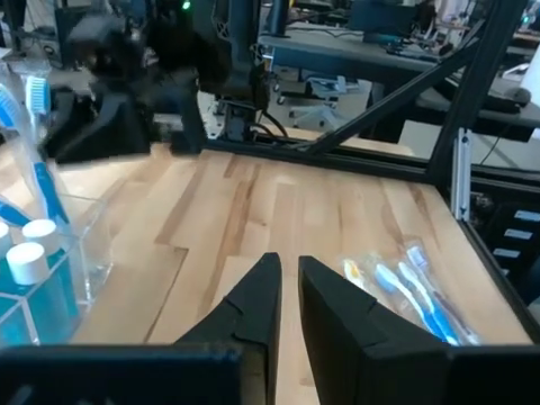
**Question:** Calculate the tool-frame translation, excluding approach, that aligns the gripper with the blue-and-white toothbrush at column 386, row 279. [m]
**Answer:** It's 0.130 m right and 0.155 m down in the gripper's frame.

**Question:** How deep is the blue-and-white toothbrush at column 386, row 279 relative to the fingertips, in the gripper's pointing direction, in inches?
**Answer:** 9.8 in forward.

